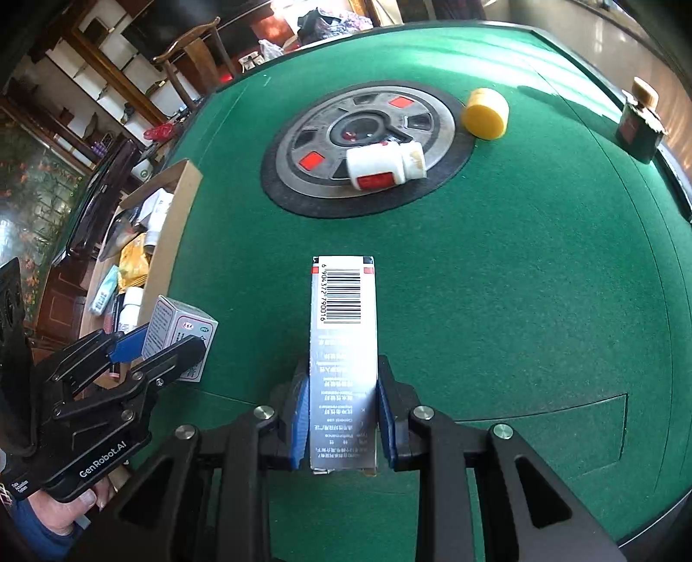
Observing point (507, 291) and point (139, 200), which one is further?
point (139, 200)

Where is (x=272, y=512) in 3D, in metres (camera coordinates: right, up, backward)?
(-0.053, -0.162, -0.143)

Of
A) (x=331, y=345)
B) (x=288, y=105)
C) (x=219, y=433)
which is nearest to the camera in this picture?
(x=219, y=433)

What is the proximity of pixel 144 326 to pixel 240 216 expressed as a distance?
0.149 meters

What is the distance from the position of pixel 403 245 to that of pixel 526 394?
0.419 ft

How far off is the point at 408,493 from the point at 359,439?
3.01 inches

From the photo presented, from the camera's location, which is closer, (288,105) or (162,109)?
(288,105)

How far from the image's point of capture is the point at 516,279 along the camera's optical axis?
0.145m

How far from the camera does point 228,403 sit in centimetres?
18.5

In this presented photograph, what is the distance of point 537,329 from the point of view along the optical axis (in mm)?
131

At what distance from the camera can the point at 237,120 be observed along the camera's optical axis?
1.173 feet

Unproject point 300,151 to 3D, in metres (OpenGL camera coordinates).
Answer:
(-0.046, 0.153, -0.255)

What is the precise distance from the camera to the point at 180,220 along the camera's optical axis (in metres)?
0.276

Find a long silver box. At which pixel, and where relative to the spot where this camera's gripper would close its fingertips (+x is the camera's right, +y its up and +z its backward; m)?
[344, 345], offset (-0.001, 0.016, 0.025)

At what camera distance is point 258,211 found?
0.243 metres

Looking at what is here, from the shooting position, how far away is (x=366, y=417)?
0.097 m

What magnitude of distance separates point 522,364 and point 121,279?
16.39 inches

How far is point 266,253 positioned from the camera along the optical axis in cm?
22.0
